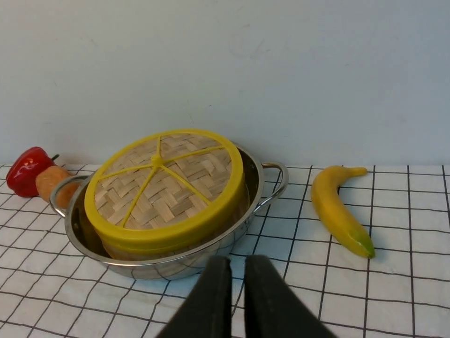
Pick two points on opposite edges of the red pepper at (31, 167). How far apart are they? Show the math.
True size ≈ 9.3 cm
Endpoints: (16, 194), (42, 149)
Apparent size = √((42 - 16)² + (194 - 149)²) = 52 px
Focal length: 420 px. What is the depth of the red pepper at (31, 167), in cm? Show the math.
Distance from the camera = focal length · true size / apparent size = 420 · 9.3 / 52 = 75.1 cm
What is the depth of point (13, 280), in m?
0.62
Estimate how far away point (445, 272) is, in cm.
48.6
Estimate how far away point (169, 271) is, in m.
0.51
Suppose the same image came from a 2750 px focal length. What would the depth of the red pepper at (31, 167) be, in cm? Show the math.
Distance from the camera = focal length · true size / apparent size = 2750 · 9.3 / 52 = 491.8 cm
